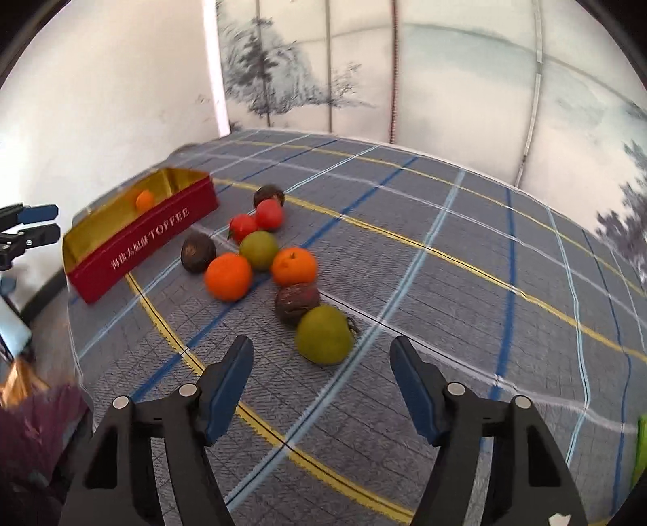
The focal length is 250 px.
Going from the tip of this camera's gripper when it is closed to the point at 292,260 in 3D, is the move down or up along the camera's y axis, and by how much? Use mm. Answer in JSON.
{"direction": "up", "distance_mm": 47}

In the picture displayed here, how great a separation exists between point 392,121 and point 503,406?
0.974 metres

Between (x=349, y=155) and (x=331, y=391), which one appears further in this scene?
(x=349, y=155)

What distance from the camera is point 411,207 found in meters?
0.305

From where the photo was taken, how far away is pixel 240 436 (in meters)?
0.121

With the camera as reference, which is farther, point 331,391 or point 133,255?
point 133,255

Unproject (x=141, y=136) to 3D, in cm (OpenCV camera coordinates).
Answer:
(-127.1, -96.5, 119.7)

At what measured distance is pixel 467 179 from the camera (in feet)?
1.304

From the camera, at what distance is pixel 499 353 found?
15.1 centimetres

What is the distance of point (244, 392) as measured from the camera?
142 millimetres

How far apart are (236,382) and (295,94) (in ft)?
4.947

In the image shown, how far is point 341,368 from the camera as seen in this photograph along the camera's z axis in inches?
6.13

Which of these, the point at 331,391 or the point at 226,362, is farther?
the point at 331,391

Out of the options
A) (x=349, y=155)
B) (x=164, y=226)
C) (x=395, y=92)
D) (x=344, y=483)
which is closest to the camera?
(x=344, y=483)

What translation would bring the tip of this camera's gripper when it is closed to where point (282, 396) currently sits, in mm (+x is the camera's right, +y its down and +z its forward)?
(-26, 40, 12)

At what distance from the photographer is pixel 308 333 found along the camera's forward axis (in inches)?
5.64

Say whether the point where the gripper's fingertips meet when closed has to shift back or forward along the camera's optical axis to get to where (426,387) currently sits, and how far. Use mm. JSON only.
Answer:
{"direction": "back", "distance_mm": 55}

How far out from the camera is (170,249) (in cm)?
25.5

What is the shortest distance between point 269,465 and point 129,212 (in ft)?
1.443

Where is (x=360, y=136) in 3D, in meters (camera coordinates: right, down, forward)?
(0.171, -0.627, 0.996)

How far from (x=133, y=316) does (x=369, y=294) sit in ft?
0.719

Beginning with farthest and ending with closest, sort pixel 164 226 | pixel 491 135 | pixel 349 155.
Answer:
pixel 491 135 → pixel 349 155 → pixel 164 226

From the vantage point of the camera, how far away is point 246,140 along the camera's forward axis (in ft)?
2.012

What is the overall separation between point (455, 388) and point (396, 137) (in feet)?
3.168

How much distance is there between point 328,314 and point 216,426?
9.5 cm

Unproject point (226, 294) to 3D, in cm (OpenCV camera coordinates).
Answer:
(-7.5, 1.5, 18.4)

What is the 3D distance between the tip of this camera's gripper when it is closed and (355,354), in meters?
0.043
